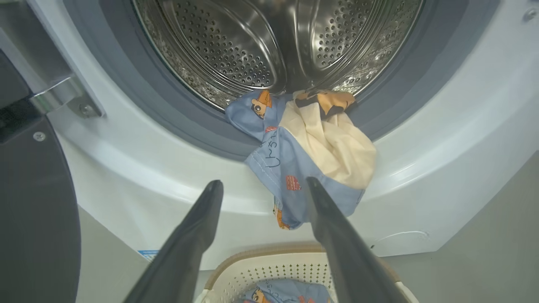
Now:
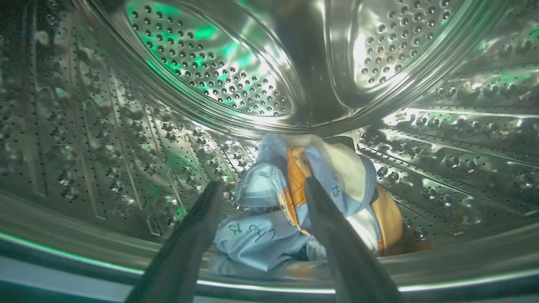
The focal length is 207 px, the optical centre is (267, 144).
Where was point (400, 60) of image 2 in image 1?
[339, 50]
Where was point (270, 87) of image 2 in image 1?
[260, 63]
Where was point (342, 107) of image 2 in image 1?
[307, 79]
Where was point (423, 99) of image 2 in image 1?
[353, 71]
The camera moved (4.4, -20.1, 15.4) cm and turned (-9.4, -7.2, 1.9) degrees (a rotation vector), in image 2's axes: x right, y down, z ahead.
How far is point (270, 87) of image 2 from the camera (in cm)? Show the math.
Same point in image 1: (260, 63)
Lens distortion: small
With the camera's turn undone = (260, 63) rotated by (9.4, 7.2, -1.9) degrees = (283, 20)
Disparity in y = 20 − 87 = -67 px
Pixels from centre = 20 − 144 = -124 px
Depth = (focal length × move down − pixels from centre × move ahead) / disparity = (207 × (-20.1) − (-124) × 15.4) / (-67) = (-4160.7 − (-1909.6)) / (-67) = -2251.1 / (-67) = 33.6 cm
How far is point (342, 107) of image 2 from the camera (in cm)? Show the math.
Same point in image 1: (307, 79)
Lens distortion: small
With the camera's turn undone = (307, 79) rotated by (9.4, 7.2, -1.9) degrees = (336, 34)
Disparity in y = 34 − 107 = -73 px
Pixels from centre = 34 − 144 = -110 px
Depth = (focal length × move down − pixels from centre × move ahead) / disparity = (207 × (-20.1) − (-110) × 15.4) / (-73) = (-4160.7 − (-1694)) / (-73) = -2466.7 / (-73) = 33.8 cm
